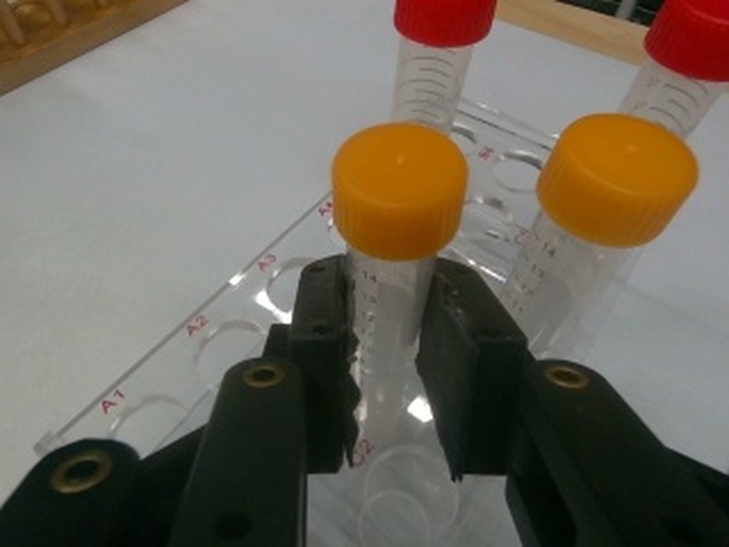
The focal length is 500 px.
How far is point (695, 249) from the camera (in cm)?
21.7
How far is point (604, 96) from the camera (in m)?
0.286
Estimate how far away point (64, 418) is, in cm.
17.4
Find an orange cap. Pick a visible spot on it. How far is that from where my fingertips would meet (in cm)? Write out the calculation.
Where the fingertips would meet: at (375, 301), depth ≈ 11.2 cm
Orange cap: at (399, 174), depth ≈ 5.9 cm
Ahead = object depth - fingertip depth = 5.9 - 11.2 = -5.3 cm
Right of the fingertips ≈ -0.1 cm
Down from the fingertips ≈ -1.8 cm
Total distance = √(ahead² + right² + down²) = √((-5.3)² + (-0.1)² + (-1.8)²) = 5.6 cm
